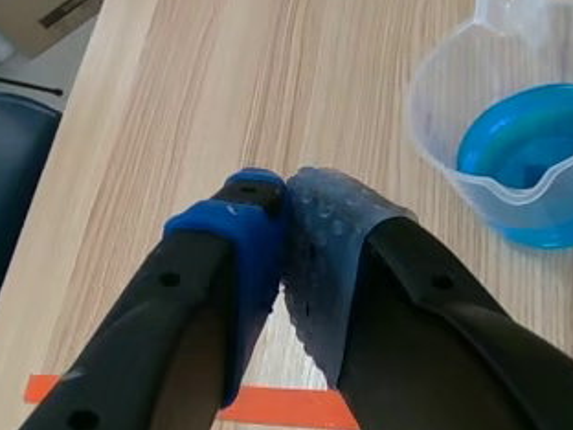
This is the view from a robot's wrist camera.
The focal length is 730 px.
[request] Is the surface at (489,199) nearer to the point the photo was taken from than the surface at (404,76)?
[reply] yes
[request] Is the surface at (289,15) or is the surface at (432,384) the farther one from the camera?
[reply] surface at (289,15)
[request] Which of the surface at (570,192) and the surface at (50,355) is the camera farther from?
[reply] surface at (50,355)
[request] What distance separates the surface at (21,296) from the camera, in centimetres? Round it.
[reply] 53
